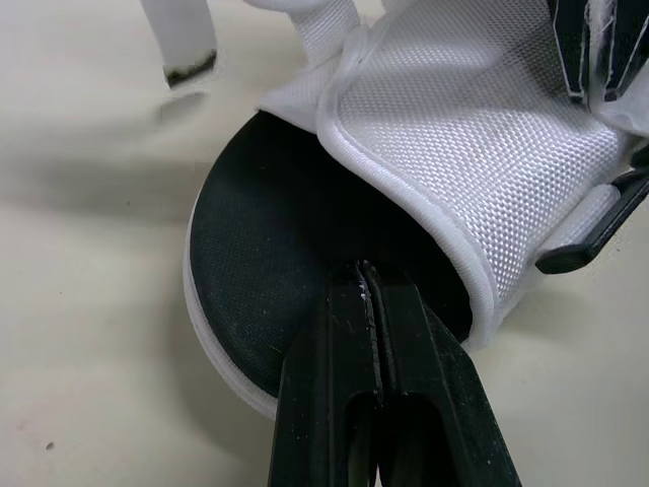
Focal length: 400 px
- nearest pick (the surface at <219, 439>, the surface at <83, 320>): The surface at <219, 439>.
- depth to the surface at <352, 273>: 8 cm.
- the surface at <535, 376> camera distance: 12 cm.
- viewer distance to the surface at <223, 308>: 9 cm.
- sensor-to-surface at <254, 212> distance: 11 cm.
